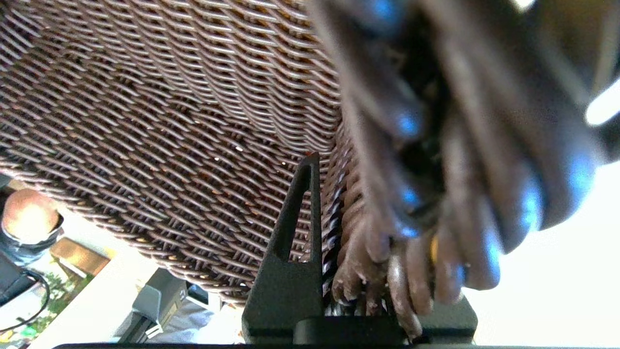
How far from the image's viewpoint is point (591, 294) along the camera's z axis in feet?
1.104

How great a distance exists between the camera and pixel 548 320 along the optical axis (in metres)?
0.375

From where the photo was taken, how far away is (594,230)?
290 mm

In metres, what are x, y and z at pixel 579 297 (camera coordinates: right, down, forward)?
(0.297, 0.134, 0.344)

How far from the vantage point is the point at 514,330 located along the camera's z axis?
1.312ft

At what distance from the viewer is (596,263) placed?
12.27 inches

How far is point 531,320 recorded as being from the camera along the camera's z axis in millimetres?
382

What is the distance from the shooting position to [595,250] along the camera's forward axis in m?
0.303

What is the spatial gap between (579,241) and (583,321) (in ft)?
0.426

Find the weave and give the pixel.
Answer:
(169, 120)

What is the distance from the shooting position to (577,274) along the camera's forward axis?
0.327m

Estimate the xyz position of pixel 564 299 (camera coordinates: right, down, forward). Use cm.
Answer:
(28.7, 13.9, 35.1)
